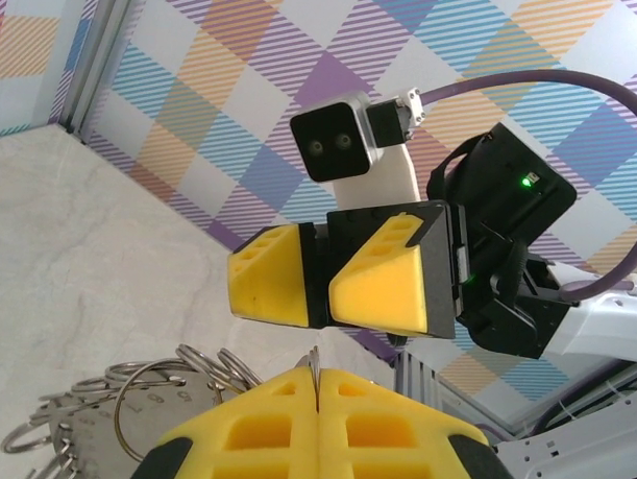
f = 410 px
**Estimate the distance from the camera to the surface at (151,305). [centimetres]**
52.0

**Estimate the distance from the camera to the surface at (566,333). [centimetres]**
30.3

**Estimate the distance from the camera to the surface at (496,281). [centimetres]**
28.2

